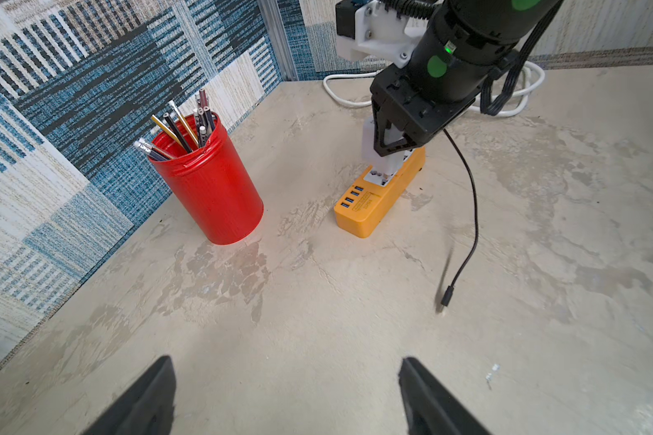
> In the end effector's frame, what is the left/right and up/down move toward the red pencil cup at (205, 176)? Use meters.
Move 0.11 m to the left and 0.03 m down.
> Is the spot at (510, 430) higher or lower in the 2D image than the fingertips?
The spot at (510, 430) is lower in the 2D image.
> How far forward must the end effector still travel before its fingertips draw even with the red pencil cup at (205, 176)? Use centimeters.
About 27 cm along the axis.
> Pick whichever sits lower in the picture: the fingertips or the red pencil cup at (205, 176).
The fingertips are lower in the picture.
